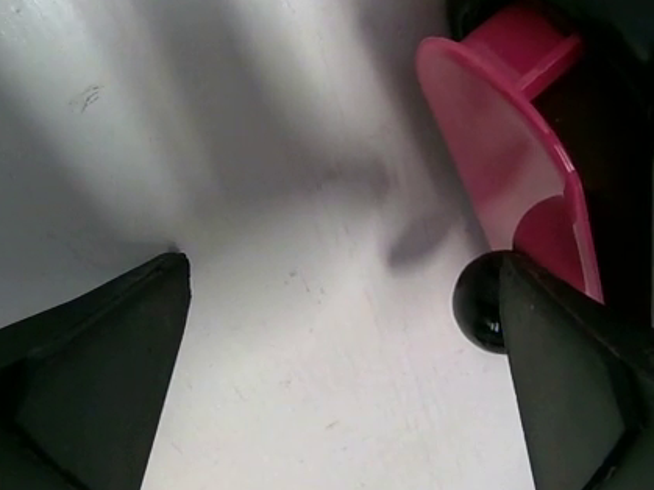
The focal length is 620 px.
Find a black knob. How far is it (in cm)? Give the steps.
Location: (475, 294)
Opposite edges: (478, 345), (481, 256)
Apparent span = √((481 - 478)² + (345 - 256)²) = 89 px
Real span ≈ 2.3 cm
Distance = focal length × real span / apparent span = 620 × 2.3 / 89 = 16.0 cm
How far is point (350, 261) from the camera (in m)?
0.188
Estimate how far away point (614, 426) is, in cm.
7.9
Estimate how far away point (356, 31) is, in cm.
14.3
